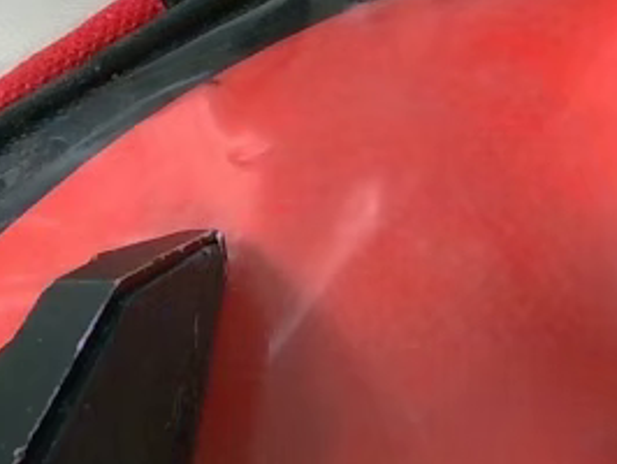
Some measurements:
How much further away from here is the red paddle at (548, 279) than point (119, 395)? (Unit: centimetres)
2.7 cm.

What's the z-distance of point (604, 256) from the camera? (Unit: centimetres)
10.3 cm.

How much distance separates the camera from point (309, 265)? (Unit: centimetres)
10.4 cm.

